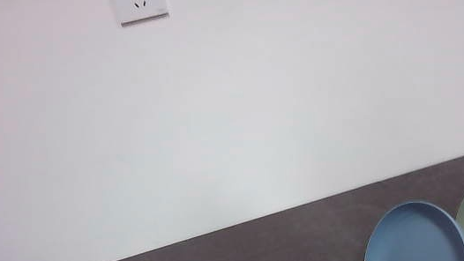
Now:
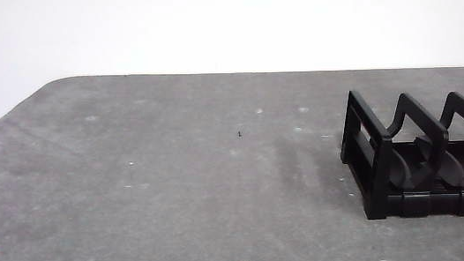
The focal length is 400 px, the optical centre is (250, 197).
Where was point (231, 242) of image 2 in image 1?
out of view
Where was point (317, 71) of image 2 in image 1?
[237, 225]
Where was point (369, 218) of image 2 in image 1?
out of view
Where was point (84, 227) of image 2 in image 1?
out of view
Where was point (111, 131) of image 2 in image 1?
out of view
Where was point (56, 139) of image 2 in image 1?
out of view
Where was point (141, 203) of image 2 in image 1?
out of view
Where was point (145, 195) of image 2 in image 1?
out of view
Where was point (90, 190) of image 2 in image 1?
out of view
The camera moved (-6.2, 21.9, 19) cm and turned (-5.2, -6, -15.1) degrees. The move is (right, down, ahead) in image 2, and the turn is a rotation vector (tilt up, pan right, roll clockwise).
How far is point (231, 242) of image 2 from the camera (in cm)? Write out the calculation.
Match in image 1: out of view, so can't triangulate
Depth ≈ 33.1 cm
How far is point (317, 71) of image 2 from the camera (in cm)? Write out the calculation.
Match in image 1: (237, 225)
Lens distortion: small
Corrected for the turn = (237, 225) rotated by (5.2, 6, 15.1) degrees = (276, 190)
Shift in y = 190 - 71 = 119 px
Pixels from centre = 190 - 197 = -7 px
Depth = (focal length × move down - pixels from centre × move ahead) / shift = (400 × 21.9 - (-7) × 19) / 119 = (8760 - (-133)) / 119 = 8893 / 119 = 74.7 cm
